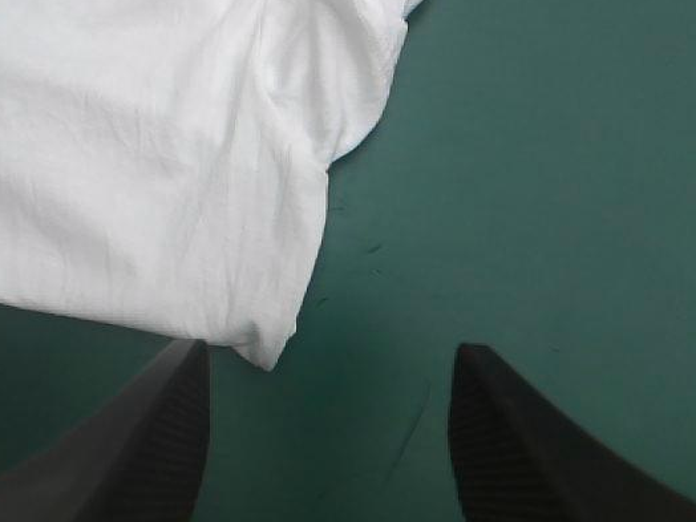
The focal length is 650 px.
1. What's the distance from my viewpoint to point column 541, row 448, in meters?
approximately 0.087 meters
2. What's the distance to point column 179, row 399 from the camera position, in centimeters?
approximately 10.0 centimeters
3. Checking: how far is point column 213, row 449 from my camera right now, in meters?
approximately 0.276 meters
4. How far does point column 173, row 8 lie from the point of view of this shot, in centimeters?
approximately 27.9 centimeters
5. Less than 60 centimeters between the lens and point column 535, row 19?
yes
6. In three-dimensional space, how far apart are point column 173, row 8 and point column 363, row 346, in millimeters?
approximately 168 millimeters
